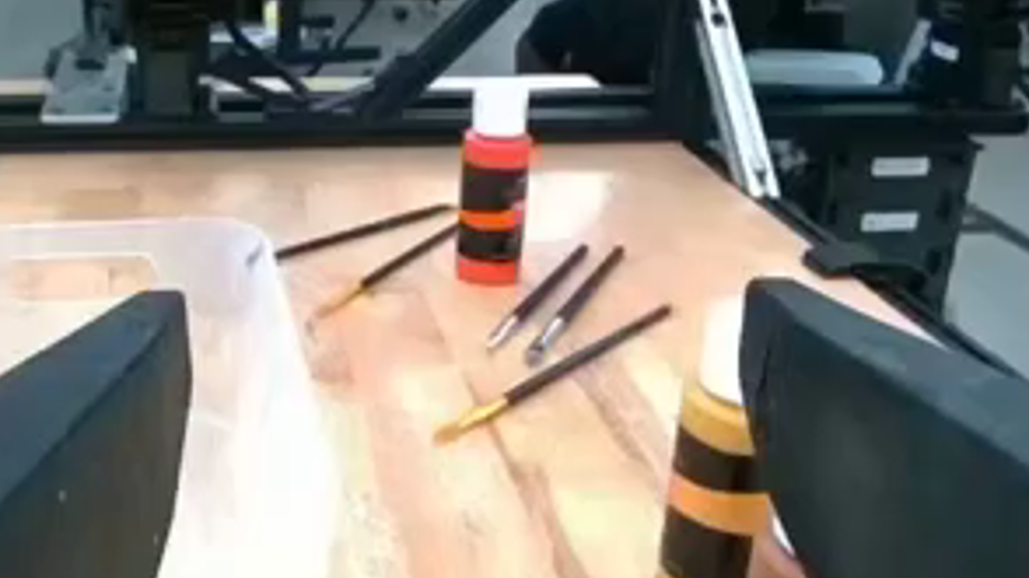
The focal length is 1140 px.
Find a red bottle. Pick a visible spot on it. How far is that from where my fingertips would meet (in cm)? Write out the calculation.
Where the fingertips would meet: pixel (461, 322), depth ≈ 11.0 cm
Red bottle: pixel (498, 145), depth ≈ 55.3 cm
Ahead = object depth - fingertip depth = 55.3 - 11.0 = 44.3 cm
Right of the fingertips ≈ 5.9 cm
Down from the fingertips ≈ -0.9 cm
Distance = sqrt(ahead^2 + right^2 + down^2) = sqrt(44.3^2 + 5.9^2 + (-0.9)^2) = 44.7 cm
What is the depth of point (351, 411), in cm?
45.8
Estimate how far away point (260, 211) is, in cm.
65.6
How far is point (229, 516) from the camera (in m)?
0.392
